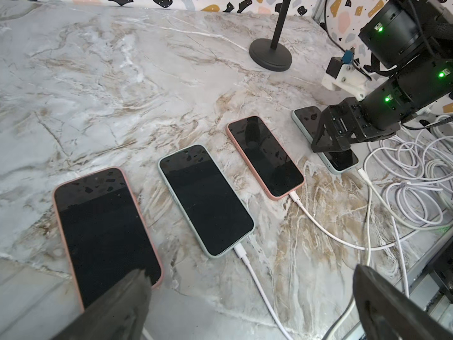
Question: How far away from the viewer does the pink-cased phone at column 66, row 182 sit (centimetres)? No need to be exact. Digits only.
Answer: 24

Question: The pink-cased phone at column 66, row 182, relative to the gripper: left side or right side?
Answer: left

Question: Where along the depth axis is the pink phone at column 279, row 176, counting from the camera (centimetres)? No need to be exact. Digits only.
Answer: 33

